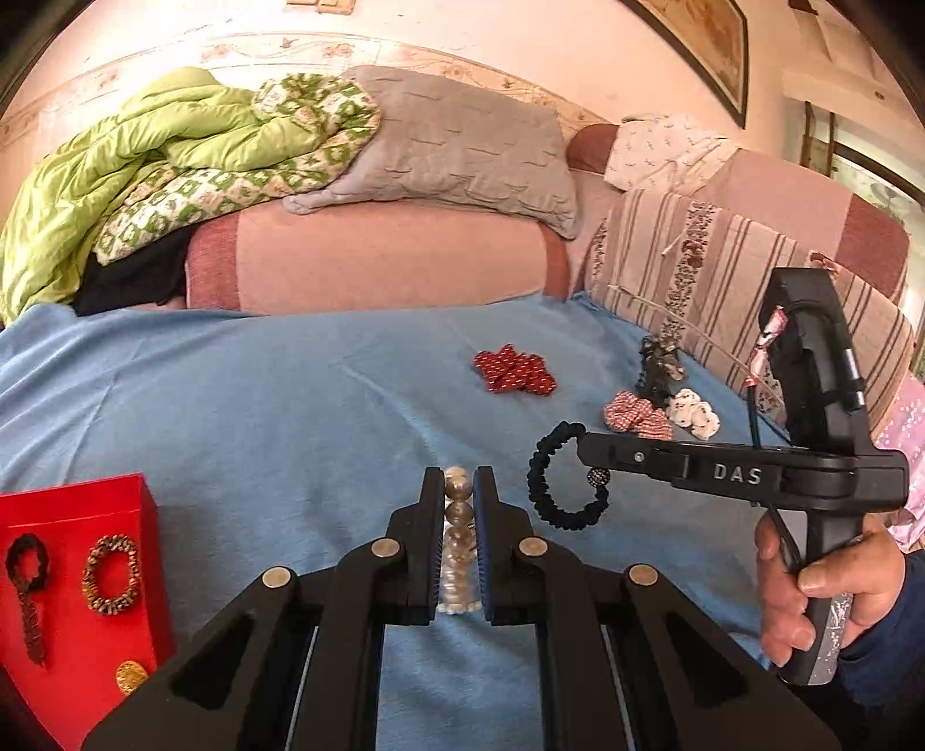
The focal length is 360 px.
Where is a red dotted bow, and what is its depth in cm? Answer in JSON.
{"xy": [515, 373], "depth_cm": 40.8}
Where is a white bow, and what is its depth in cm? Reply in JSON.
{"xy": [694, 413], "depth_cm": 40.5}
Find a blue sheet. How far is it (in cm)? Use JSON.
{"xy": [261, 405], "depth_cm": 31.5}
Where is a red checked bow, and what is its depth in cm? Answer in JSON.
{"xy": [636, 416], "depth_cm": 37.6}
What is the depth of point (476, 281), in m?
0.693
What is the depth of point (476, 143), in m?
0.619
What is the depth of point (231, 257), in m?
0.461
